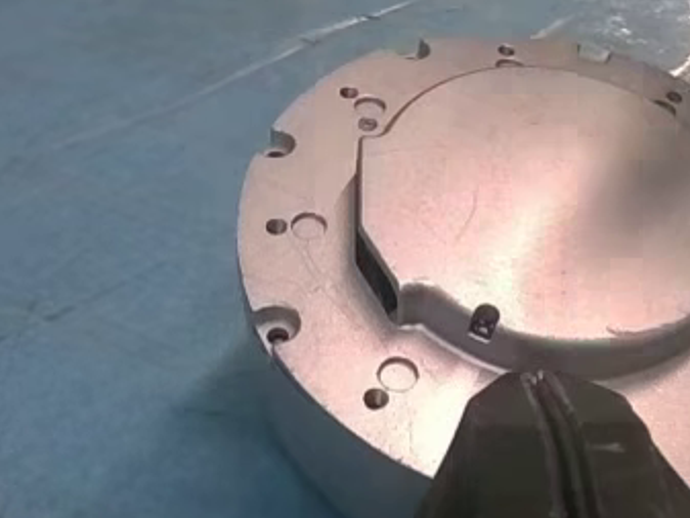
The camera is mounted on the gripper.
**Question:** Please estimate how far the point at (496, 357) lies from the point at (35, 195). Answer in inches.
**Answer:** 4.9 in

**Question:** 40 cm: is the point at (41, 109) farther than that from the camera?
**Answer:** no

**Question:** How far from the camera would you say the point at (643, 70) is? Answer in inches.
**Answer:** 5.8 in

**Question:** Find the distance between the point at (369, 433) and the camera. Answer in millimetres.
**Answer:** 101 mm

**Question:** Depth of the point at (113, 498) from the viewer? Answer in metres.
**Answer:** 0.123 m

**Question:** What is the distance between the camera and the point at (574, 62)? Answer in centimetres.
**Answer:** 14.5 cm

